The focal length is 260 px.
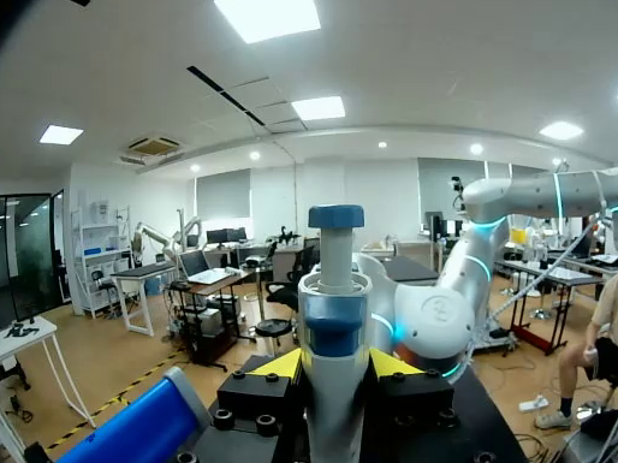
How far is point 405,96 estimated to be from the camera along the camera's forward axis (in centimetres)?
254.8

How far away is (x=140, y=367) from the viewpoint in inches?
68.96

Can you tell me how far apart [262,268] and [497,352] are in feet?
8.015

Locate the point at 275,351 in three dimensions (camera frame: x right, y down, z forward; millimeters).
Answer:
(-293, 993, 1951)

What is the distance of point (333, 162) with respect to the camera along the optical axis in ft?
17.040

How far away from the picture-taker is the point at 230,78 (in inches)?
81.96

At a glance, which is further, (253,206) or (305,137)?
(253,206)

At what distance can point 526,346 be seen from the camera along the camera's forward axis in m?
1.550

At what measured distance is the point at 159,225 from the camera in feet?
16.617

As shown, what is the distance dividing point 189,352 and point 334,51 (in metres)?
3.067

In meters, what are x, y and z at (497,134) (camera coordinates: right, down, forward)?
(2.962, -1.680, 3.083)

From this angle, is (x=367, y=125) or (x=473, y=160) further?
(x=473, y=160)

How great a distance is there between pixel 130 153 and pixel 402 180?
17.144 feet

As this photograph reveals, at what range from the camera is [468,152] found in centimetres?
414.1

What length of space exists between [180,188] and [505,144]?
7.129 metres

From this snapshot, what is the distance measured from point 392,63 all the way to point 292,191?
3.810 metres

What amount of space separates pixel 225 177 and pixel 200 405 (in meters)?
6.014

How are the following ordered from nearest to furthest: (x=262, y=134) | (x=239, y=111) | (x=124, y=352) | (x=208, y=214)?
(x=124, y=352) → (x=239, y=111) → (x=262, y=134) → (x=208, y=214)

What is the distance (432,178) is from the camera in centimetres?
492.5

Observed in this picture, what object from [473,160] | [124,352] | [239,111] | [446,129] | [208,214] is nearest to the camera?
[124,352]

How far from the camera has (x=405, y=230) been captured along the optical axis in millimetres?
5056

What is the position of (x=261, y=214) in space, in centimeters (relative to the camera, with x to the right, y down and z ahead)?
(-105.6, -38.1, 561.5)

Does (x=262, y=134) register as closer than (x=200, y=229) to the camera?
No
